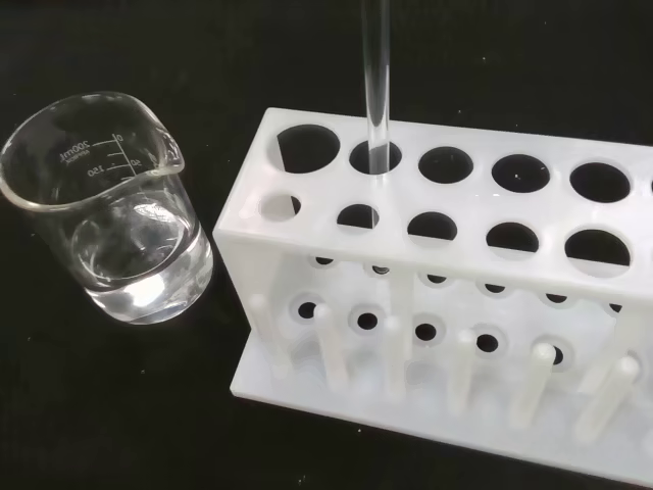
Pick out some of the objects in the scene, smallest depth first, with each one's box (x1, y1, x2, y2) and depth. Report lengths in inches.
- clear glass rod: [361, 0, 390, 175]; 7.5 in
- white test tube rack: [213, 109, 653, 486]; 11.9 in
- clear glass beaker: [0, 92, 213, 324]; 12.2 in

